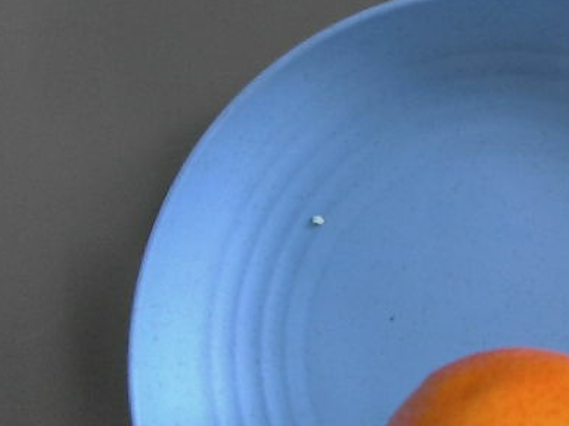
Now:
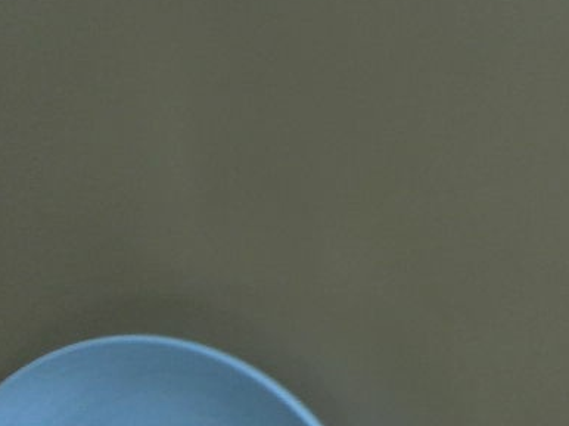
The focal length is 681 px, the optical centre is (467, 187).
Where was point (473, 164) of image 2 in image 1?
out of view
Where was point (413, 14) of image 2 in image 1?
out of view
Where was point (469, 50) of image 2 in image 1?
out of view
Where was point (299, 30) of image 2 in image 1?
out of view
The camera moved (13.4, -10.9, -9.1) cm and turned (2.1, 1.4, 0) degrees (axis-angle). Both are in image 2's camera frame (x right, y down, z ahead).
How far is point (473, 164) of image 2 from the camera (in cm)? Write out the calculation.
Match in image 1: out of view, so can't triangulate
Estimated depth ≈ 29.2 cm
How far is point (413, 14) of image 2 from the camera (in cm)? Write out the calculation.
Match in image 1: out of view, so can't triangulate
Estimated depth ≈ 29.9 cm
